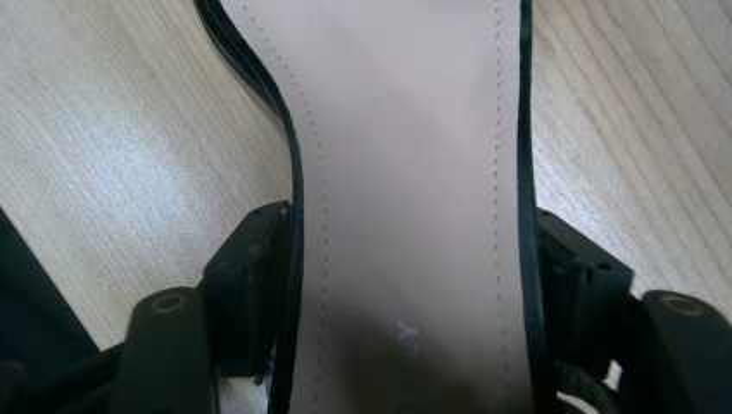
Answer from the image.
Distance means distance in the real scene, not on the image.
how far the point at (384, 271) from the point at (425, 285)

about 8 mm

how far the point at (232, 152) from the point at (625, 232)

about 116 mm

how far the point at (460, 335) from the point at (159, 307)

about 53 mm

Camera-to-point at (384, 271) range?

about 71 mm

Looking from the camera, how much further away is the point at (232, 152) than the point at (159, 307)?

about 46 mm

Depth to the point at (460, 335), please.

about 68 mm

